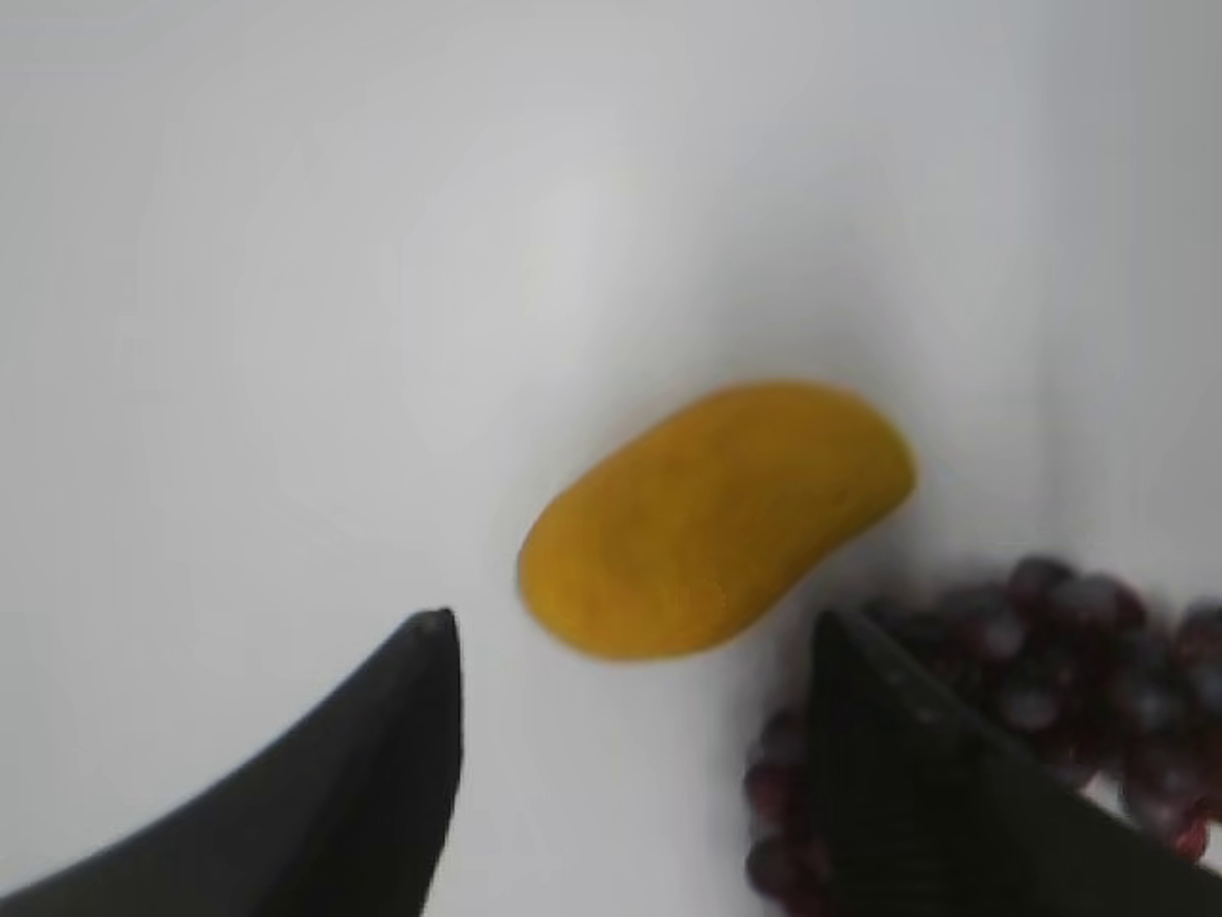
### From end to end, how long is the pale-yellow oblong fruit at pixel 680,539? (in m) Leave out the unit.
0.112

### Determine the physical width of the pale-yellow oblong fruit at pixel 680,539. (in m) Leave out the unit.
0.061

